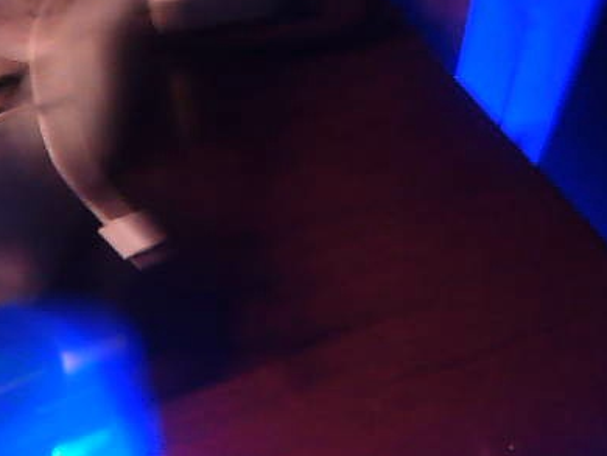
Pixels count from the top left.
### quick check: point [302, 137] or the glue cap @ [16, 452] closer to cam?
the glue cap @ [16, 452]

### depth from camera for point [453, 49]
Report lengths in inches. Roughly is fine. Say it as you would aloud.
twenty-three inches

### camera to point [559, 450] longer than camera to point [537, 63]? True or false?
false

### What's the distance from my viewpoint to point [209, 13]? Report lengths in inches. Roughly is fine. Say it as you would aloud.
nineteen inches

### Give the depth of point [288, 453] relative to the camera. Report lengths in inches. Roughly is fine. Say it as you would aloud.
eleven inches

### i need the depth for point [537, 361]
Report lengths in inches. Roughly is fine. Say it as you would aloud.
twelve inches

### In the actual world, the glue cap @ [16, 452] is how far from point [559, 450]? Report lengths in inches. Roughly is fine. Say it as you would aloud.
eight inches

